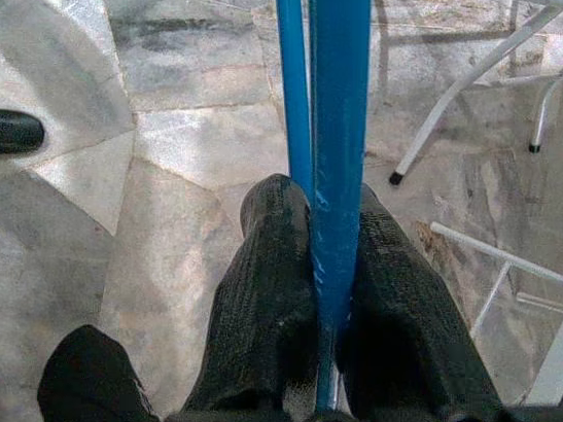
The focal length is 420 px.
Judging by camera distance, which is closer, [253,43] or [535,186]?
[253,43]

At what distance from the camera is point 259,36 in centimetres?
78.1

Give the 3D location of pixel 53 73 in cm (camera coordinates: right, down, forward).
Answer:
(-36.3, -21.9, 65.4)

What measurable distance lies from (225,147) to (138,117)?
164 mm

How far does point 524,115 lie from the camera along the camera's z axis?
3.592 feet

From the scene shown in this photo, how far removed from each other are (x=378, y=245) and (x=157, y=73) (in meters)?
0.733

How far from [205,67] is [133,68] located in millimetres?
125

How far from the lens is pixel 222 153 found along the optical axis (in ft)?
2.577

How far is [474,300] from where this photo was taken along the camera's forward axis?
1120mm

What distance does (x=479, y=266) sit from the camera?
3.636 ft

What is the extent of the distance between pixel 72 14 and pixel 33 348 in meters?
0.549

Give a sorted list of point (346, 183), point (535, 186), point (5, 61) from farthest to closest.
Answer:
point (535, 186), point (5, 61), point (346, 183)

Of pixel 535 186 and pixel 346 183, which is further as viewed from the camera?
pixel 535 186

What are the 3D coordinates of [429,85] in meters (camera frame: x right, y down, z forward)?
(0.346, -0.292, 0.960)

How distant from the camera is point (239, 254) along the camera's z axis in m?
0.069

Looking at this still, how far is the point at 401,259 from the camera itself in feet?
0.214

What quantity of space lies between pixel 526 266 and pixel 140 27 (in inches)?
35.03

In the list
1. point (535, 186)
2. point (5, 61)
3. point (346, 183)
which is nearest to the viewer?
point (346, 183)

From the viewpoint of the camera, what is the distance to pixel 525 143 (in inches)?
43.78

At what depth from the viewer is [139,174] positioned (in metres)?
0.731

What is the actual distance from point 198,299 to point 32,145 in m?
0.389

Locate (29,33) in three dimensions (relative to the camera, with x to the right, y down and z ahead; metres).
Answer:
(-0.389, -0.274, 0.632)
